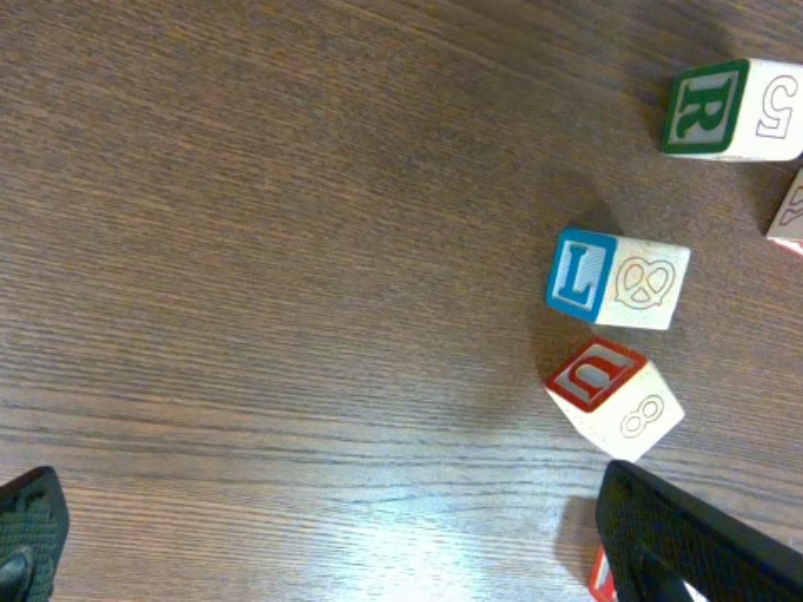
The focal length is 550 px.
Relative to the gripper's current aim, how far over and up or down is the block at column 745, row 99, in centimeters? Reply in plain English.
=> To line the gripper up with the block at column 745, row 99, it should move 13.3 cm right and 5.5 cm up.
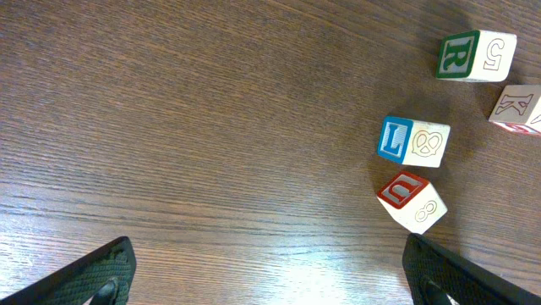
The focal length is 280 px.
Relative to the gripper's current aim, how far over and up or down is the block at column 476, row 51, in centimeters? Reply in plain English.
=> To line the gripper up with the block at column 476, row 51, it should move 13.2 cm right and 5.4 cm up.
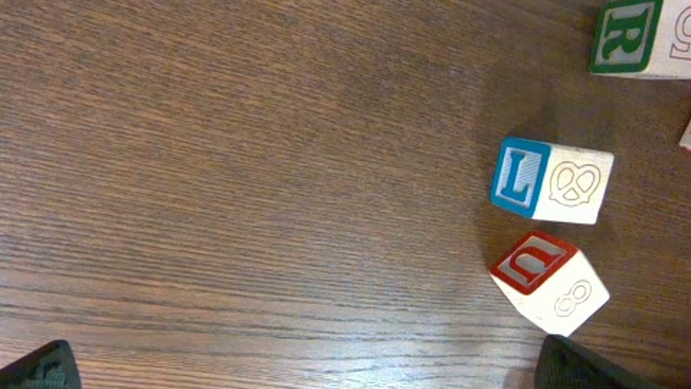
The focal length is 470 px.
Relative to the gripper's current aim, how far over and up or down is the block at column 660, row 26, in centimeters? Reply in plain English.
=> To line the gripper up with the block at column 660, row 26, it should move 13.3 cm right and 5.4 cm up.
